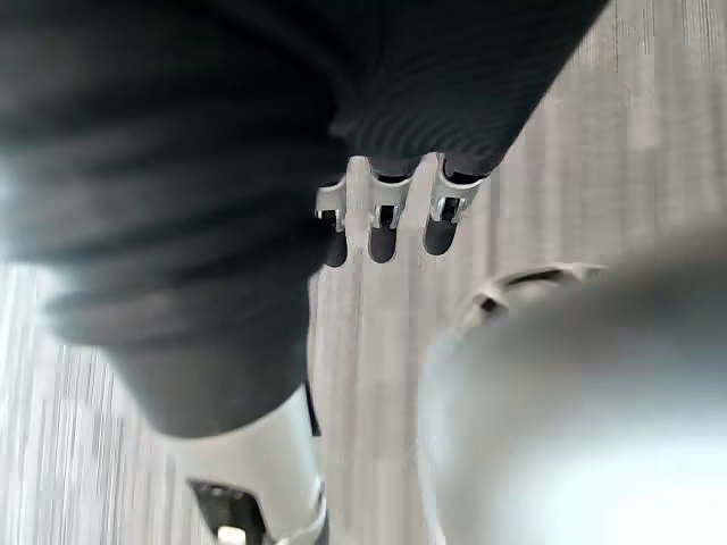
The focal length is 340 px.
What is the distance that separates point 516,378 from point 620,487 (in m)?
0.058

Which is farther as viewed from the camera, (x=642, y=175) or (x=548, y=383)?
(x=642, y=175)

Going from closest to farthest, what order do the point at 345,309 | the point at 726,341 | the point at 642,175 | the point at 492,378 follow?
the point at 726,341 → the point at 492,378 → the point at 642,175 → the point at 345,309

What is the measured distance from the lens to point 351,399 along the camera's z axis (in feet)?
2.293

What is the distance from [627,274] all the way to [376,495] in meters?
0.655

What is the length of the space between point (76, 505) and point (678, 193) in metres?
1.729

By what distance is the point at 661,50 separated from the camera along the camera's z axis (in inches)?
20.12

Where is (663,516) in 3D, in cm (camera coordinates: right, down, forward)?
(12.4, 9.2, 13.4)

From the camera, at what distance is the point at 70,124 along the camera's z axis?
0.036 metres

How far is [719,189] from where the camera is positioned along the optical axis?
47.2 centimetres

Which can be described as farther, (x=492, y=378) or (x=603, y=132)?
(x=603, y=132)

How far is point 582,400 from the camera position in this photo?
153 mm

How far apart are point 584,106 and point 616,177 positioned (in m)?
0.131

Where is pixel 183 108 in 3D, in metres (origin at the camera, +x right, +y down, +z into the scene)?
(-0.019, -0.020, 0.039)

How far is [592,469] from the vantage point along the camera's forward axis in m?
0.149

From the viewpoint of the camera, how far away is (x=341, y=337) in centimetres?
71.9

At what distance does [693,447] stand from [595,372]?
0.041m

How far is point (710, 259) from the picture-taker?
97 mm

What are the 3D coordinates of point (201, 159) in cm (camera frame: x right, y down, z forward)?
(-2.0, -1.6, 4.4)

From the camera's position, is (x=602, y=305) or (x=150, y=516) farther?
(x=150, y=516)

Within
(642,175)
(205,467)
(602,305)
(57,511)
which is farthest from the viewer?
(57,511)

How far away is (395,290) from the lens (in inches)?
26.53

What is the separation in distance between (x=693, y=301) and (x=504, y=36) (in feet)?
0.370
